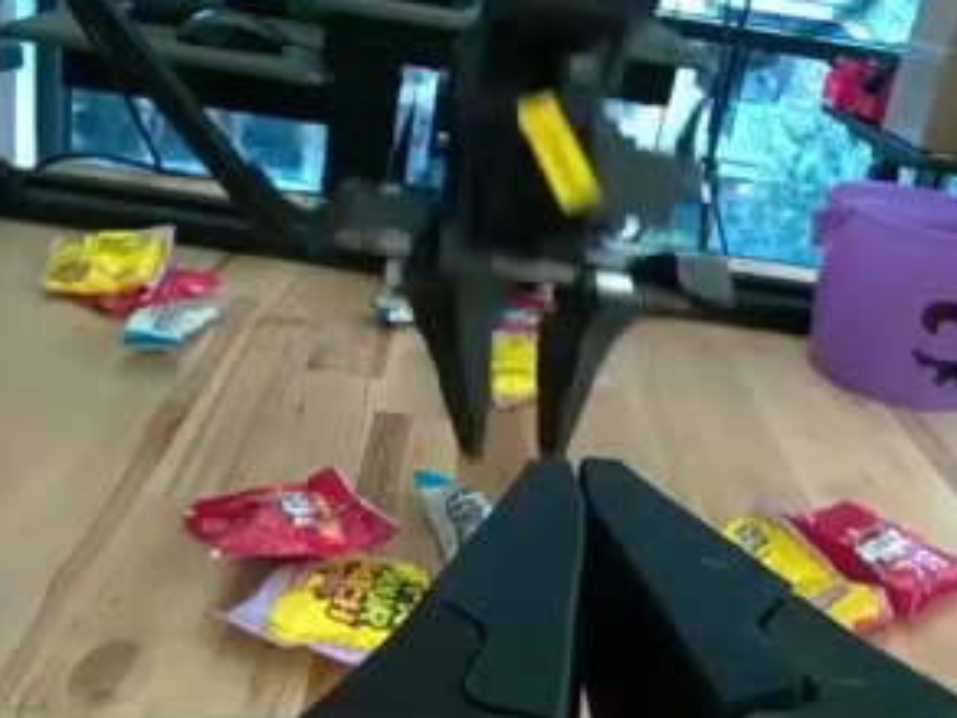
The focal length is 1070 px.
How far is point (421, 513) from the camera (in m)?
0.465
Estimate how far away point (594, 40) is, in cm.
39.1
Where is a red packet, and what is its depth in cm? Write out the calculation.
Position in the image: (303, 519)
Endpoints: (189, 530), (371, 507)
Span in pixels = √((371 - 189)² + (530 - 507)²) = 183 px
Physical span ≈ 7.2 cm
Distance from the camera = focal length × physical span / span in pixels = 1070 × 7.2 / 183 = 42.1 cm
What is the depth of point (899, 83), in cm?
251.8
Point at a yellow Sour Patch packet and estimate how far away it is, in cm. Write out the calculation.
Position in the image: (113, 260)
Endpoints: (46, 266), (167, 259)
Span in pixels = √((167 - 46)² + (266 - 259)²) = 121 px
Physical span ≈ 7.2 cm
Distance from the camera = focal length × physical span / span in pixels = 1070 × 7.2 / 121 = 63.7 cm
